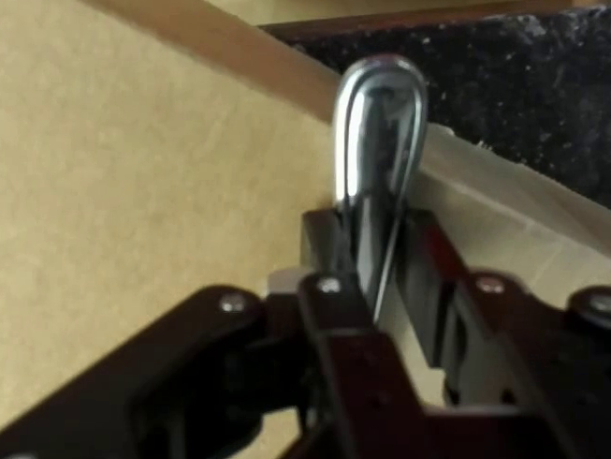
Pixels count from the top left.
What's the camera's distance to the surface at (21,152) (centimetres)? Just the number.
15.2
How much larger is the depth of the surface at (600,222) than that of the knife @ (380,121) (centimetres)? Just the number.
8.5
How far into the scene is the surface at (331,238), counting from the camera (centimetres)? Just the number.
15.3
